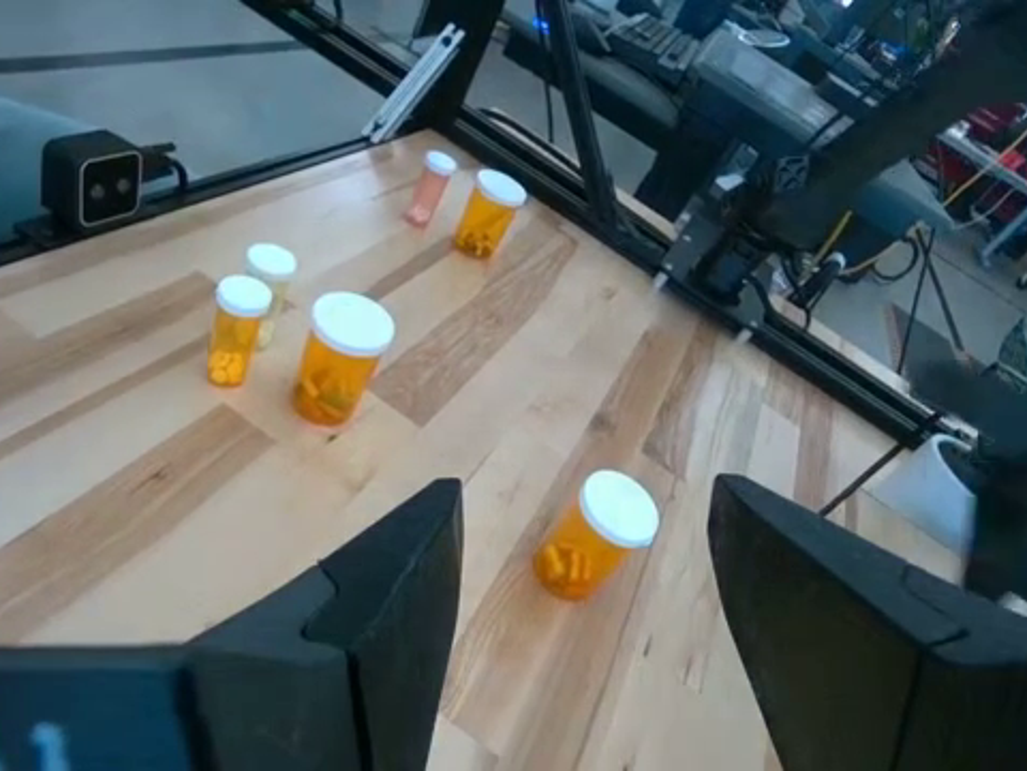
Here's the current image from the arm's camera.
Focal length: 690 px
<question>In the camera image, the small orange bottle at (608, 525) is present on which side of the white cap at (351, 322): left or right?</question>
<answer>right</answer>
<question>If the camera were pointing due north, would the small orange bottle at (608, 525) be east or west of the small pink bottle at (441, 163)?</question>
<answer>east</answer>
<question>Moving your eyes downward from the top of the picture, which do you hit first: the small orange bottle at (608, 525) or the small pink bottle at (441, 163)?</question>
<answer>the small pink bottle</answer>
